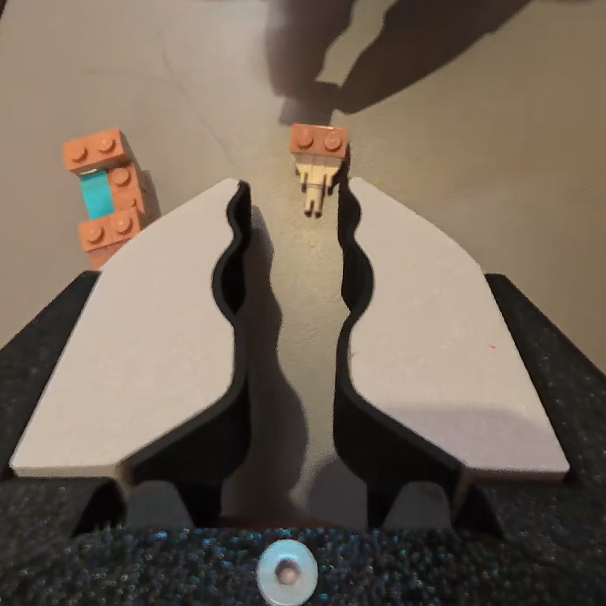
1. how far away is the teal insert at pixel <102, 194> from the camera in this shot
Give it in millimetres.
Roughly 140 mm.
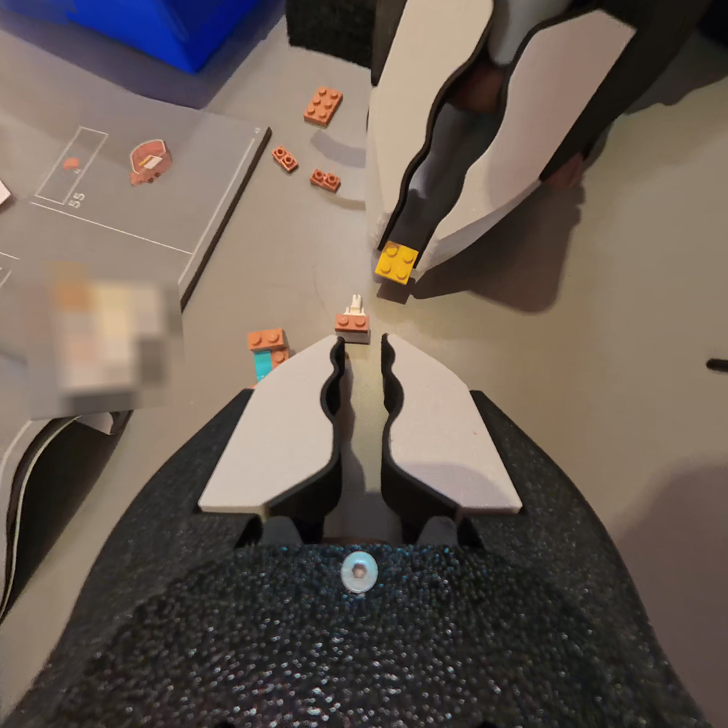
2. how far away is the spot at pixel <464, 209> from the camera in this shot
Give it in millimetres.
Roughly 119 mm.
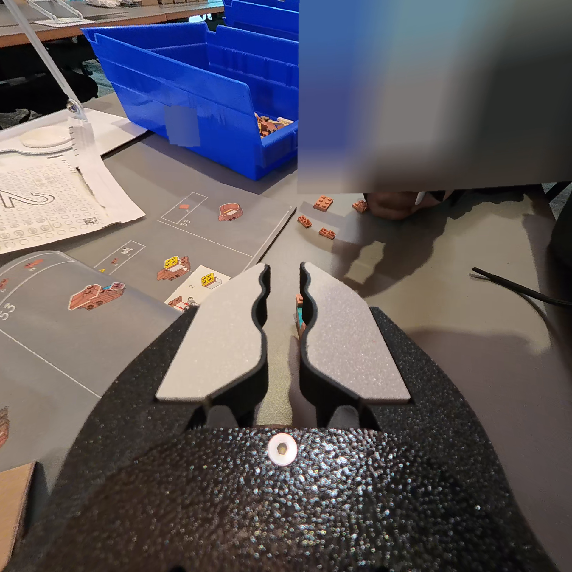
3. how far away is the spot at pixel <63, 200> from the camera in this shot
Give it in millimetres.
Roughly 258 mm.
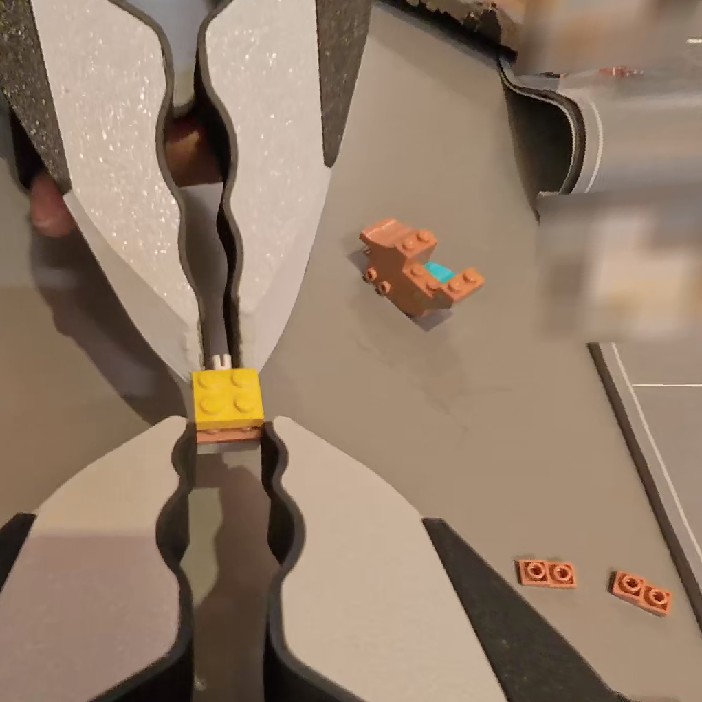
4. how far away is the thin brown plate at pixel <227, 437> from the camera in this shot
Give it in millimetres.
Roughly 131 mm.
